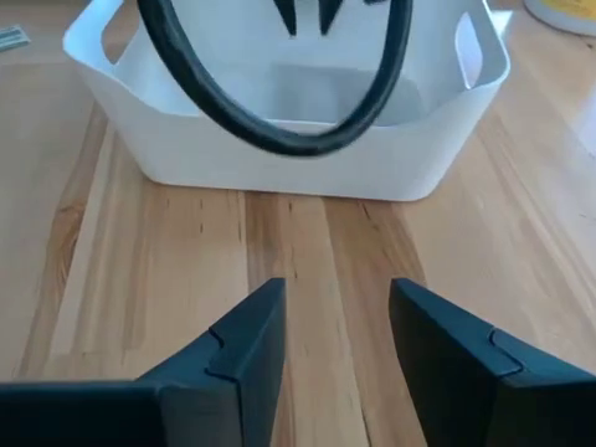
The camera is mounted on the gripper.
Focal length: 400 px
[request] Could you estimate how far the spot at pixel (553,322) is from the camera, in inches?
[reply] 7.4 inches
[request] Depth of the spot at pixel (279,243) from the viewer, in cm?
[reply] 21.2 centimeters
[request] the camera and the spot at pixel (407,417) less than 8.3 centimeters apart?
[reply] Nope
